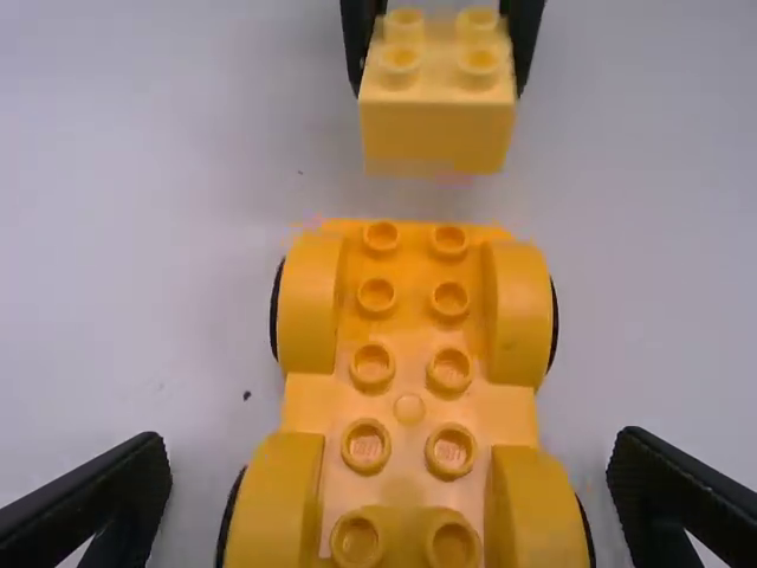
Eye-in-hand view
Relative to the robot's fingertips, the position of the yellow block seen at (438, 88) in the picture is higher.
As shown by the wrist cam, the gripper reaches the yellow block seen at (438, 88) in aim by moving up.
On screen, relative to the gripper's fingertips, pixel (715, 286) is higher.
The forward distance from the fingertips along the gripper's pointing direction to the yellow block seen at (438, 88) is 0.036 m.
